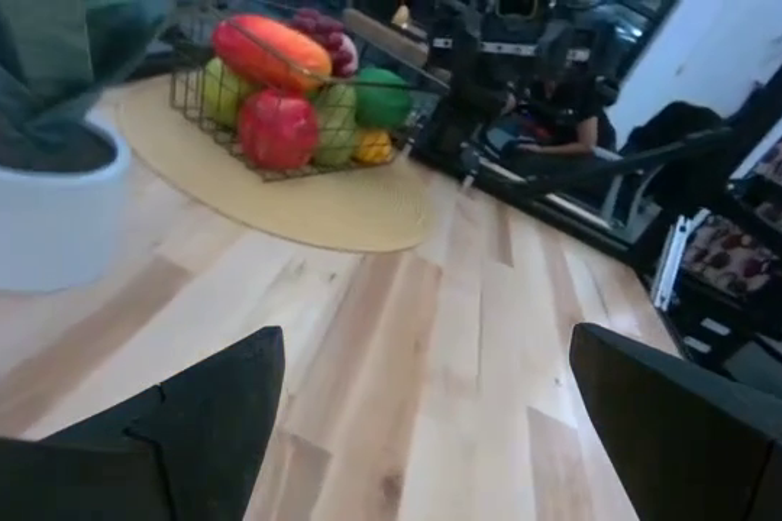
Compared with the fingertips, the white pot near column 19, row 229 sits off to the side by 0.195 m left.
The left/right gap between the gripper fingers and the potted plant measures 0.195 m left.
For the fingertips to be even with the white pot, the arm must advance 0.129 m.
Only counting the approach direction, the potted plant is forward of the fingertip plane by 0.143 m.
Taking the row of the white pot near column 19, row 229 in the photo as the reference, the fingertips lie below it.
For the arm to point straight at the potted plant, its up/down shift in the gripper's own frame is 0.025 m up.
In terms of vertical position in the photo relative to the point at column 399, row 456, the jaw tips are further up.
